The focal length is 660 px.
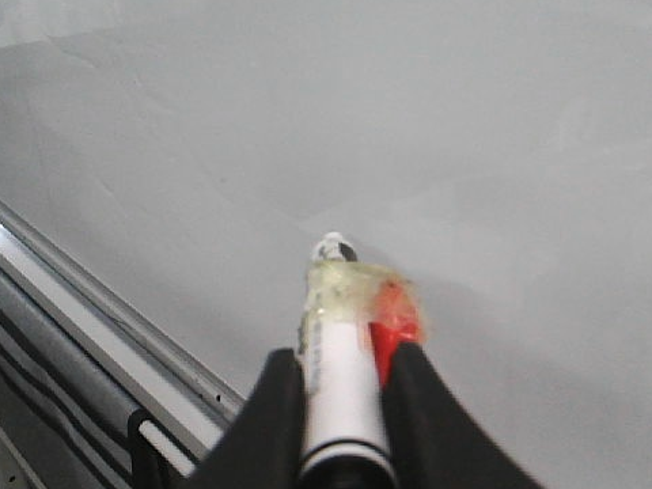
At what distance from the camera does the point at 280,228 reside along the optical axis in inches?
10.41

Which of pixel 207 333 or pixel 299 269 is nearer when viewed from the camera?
pixel 299 269

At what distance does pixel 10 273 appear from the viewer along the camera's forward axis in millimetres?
570

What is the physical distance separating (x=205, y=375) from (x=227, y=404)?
21 millimetres

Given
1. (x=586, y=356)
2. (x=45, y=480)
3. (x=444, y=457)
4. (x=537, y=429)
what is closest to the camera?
(x=444, y=457)

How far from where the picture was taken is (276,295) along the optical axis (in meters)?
0.283

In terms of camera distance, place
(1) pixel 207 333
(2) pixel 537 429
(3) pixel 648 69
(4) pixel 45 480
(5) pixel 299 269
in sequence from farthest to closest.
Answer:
1. (4) pixel 45 480
2. (1) pixel 207 333
3. (5) pixel 299 269
4. (2) pixel 537 429
5. (3) pixel 648 69

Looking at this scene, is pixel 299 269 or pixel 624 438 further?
pixel 299 269

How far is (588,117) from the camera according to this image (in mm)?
158

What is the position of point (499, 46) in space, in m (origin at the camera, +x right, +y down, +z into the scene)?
(0.044, -0.051, 0.168)

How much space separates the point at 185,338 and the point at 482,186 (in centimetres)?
22.9

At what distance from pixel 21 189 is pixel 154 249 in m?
0.189

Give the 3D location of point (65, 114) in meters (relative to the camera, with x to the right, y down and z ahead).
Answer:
(-0.148, -0.074, 0.383)

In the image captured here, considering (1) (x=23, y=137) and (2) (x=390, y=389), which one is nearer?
(2) (x=390, y=389)

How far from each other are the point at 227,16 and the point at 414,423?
0.645ft

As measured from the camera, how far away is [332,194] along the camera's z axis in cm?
23.4

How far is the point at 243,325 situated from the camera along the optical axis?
313mm

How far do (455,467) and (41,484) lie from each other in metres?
0.851

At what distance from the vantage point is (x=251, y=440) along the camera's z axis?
84 millimetres

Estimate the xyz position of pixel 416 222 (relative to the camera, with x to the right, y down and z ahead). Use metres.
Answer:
(0.029, -0.007, 0.209)

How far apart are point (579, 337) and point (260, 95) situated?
0.457ft

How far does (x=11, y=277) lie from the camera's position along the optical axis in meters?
0.626

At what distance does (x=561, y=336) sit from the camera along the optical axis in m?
0.184
